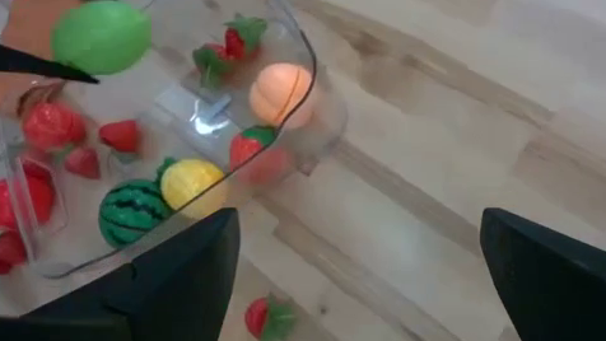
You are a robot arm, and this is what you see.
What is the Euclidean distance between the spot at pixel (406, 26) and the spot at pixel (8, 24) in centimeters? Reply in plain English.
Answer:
They're about 49.4 centimeters apart.
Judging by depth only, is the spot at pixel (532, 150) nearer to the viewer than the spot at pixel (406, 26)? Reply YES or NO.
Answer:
YES
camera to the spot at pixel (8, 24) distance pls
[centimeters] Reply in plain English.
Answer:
53.1 centimeters.
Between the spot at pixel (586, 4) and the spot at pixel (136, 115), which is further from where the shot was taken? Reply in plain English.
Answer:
The spot at pixel (136, 115).
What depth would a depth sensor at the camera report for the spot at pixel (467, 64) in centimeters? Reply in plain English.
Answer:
Somewhere near 31.5 centimeters.
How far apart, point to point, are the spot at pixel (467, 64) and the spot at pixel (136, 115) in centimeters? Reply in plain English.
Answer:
Around 32.5 centimeters, point to point.
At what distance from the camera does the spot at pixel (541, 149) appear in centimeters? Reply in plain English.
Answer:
Roughly 28.5 centimeters from the viewpoint.
